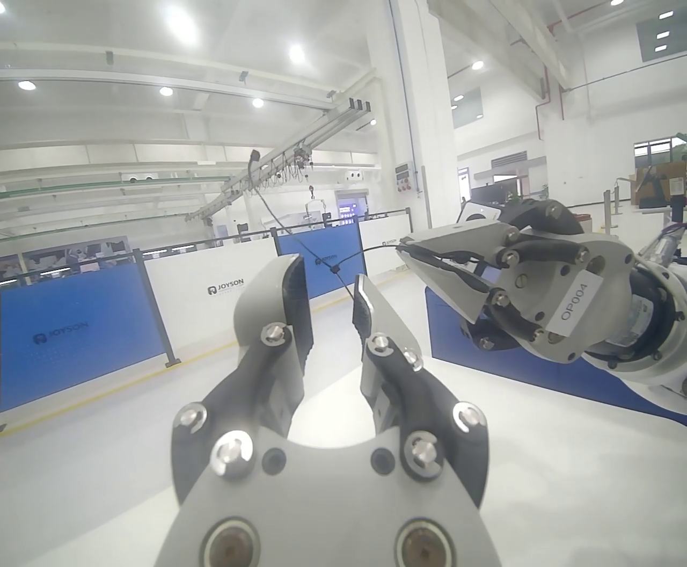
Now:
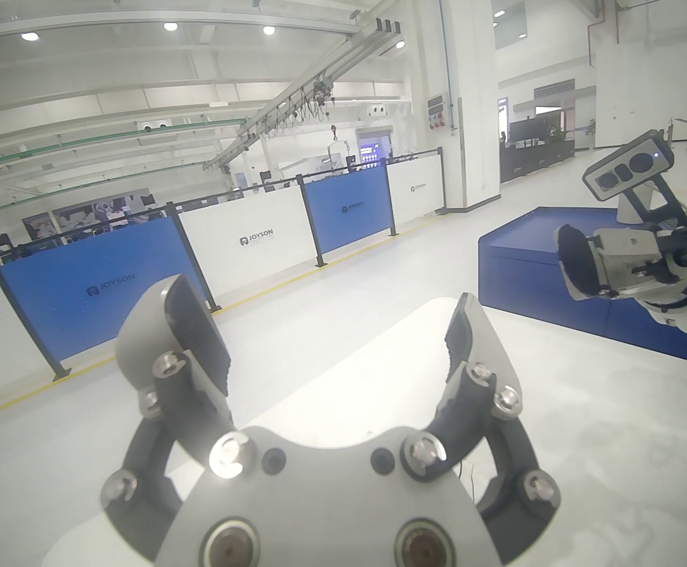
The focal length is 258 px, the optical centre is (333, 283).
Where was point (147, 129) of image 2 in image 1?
[132, 180]
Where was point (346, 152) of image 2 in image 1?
[323, 209]
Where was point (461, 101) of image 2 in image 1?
[424, 168]
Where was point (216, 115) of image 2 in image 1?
[203, 172]
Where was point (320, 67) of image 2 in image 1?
[300, 136]
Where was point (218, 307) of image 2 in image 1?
[177, 360]
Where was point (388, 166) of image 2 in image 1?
[360, 223]
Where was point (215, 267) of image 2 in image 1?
[180, 317]
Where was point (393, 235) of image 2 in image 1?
hidden
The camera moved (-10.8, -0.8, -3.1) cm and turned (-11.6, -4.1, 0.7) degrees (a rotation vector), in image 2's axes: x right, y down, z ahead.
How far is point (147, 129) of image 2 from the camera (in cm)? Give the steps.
In image 1: (132, 180)
Lens distortion: too large to triangulate
Depth: about 452.1 cm
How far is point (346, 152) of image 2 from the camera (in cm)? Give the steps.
In image 1: (323, 209)
Lens distortion: small
Without the rotation = (323, 209) rotated by (11.6, 4.1, -0.7) degrees = (340, 148)
Parallax in x = 340 - 346 = -6 px, too small to triangulate
Depth: about 512.1 cm
